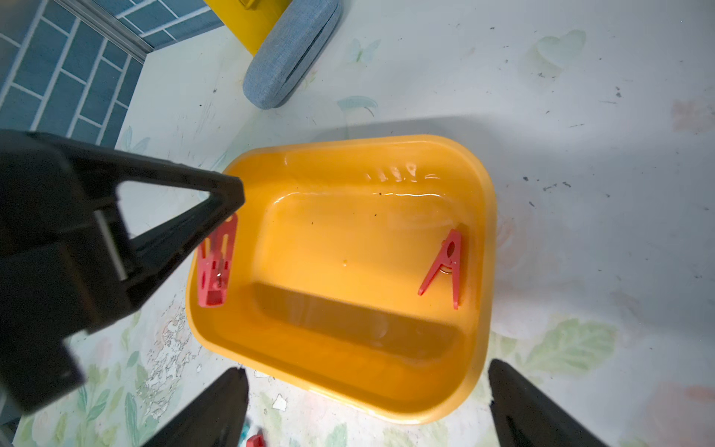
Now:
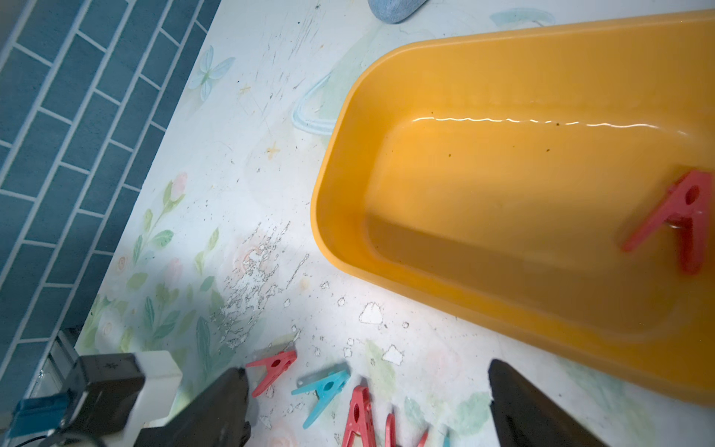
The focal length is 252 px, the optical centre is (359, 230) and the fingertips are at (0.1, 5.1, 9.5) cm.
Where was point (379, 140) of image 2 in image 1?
[259, 215]
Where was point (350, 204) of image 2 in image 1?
[236, 279]
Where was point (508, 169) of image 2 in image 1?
[351, 233]
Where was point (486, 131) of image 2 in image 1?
[335, 202]
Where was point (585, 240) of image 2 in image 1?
[398, 288]
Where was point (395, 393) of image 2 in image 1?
[283, 437]
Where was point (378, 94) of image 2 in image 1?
[252, 182]
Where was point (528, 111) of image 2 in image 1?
[359, 186]
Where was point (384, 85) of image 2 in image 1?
[254, 176]
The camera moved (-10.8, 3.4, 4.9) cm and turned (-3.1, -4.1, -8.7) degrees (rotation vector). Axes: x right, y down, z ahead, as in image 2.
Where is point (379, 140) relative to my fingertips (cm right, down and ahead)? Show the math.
Match in image 1: (259, 215)
Lens distortion: small
Without the rotation = (259, 215) rotated by (3.1, 4.1, 8.7) degrees = (283, 188)
Parallax in x = 283 − 379 = -96 px
Pixels from centre = 283 − 359 = -76 px
Depth = (focal length × move right − pixels from centre × move ahead) / parallax = (252 × (-10.8) − (-76) × 4.9) / (-96) = (-2721.6 − (-372.4)) / (-96) = -2349.2 / (-96) = 24.5 cm
Right of the camera ≈ 1.9 cm
Down from the camera ≈ -8.2 cm
From the fingertips = (right, down, depth) − fingertips = (1.9, -8.2, 24.5) − (0.1, 5.1, 9.5) = (1.8, -13.3, 15.0) cm
Between the fingers? no
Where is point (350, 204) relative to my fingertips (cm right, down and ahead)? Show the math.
Match in image 1: (236, 279)
Lens distortion: small
Without the rotation = (236, 279) rotated by (3.1, 4.1, 8.7) degrees = (254, 247)
Parallax in x = 254 − 350 = -96 px
Pixels from centre = 254 − 359 = -105 px
Depth = (focal length × move right − pixels from centre × move ahead) / parallax = (252 × (-10.8) − (-105) × 4.9) / (-96) = (-2721.6 − (-514.5)) / (-96) = -2207.1 / (-96) = 23.0 cm
Right of the camera ≈ -0.8 cm
Down from the camera ≈ -2.2 cm
From the fingertips = (right, down, depth) − fingertips = (-0.8, -2.2, 23.0) − (0.1, 5.1, 9.5) = (-0.9, -7.3, 13.5) cm
Between the fingers? no
